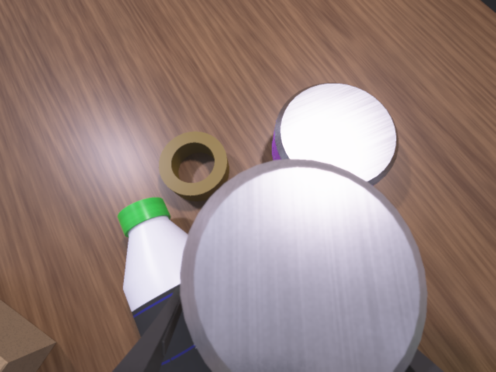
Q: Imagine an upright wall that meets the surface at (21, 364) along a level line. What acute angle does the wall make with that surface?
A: 0°.
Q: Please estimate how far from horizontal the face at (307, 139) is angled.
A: 0°.
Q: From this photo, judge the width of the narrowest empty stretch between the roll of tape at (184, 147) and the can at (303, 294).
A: 4 centimeters.
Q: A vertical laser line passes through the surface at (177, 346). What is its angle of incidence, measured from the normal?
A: 4°.
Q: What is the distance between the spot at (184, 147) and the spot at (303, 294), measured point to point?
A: 16 centimeters.
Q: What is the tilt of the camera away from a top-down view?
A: 16°.
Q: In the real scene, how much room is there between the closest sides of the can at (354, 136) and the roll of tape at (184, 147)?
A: 4 centimeters.
